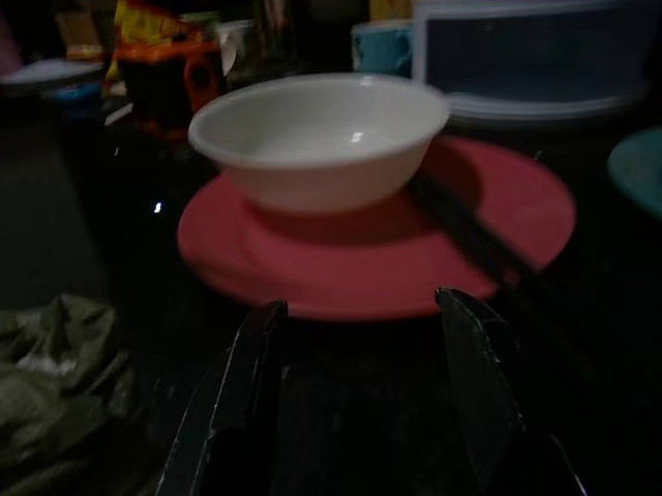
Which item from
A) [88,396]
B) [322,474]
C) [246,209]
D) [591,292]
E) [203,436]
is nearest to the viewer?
[203,436]

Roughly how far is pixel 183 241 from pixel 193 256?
0.052 ft

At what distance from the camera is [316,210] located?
22.9 cm

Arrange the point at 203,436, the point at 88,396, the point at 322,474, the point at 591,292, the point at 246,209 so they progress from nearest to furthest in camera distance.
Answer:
the point at 203,436
the point at 322,474
the point at 591,292
the point at 246,209
the point at 88,396

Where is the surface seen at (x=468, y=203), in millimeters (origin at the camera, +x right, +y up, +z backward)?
(76, 20, -234)

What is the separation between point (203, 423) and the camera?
0.07 metres

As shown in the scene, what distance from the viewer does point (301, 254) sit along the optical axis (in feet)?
0.70

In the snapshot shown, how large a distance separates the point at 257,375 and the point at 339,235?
0.15 m

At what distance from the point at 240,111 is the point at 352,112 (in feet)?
0.25

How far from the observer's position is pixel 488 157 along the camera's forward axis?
0.27 m

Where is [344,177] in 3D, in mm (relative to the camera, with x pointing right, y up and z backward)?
(6, 30, -205)

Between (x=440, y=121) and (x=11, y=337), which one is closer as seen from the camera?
(x=440, y=121)

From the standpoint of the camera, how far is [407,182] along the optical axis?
245 mm

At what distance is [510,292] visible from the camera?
0.533ft

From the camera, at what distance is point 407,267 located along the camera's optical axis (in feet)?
0.64

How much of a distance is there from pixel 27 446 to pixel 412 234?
0.86 meters

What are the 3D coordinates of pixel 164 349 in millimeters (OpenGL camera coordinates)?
(-69, -46, -169)

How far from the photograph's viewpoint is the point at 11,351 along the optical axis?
88.7cm

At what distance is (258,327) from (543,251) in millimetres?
141

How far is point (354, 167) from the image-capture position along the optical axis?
200mm

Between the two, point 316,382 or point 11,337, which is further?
point 11,337

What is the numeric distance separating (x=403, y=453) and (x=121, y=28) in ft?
3.19

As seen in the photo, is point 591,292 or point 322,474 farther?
point 591,292
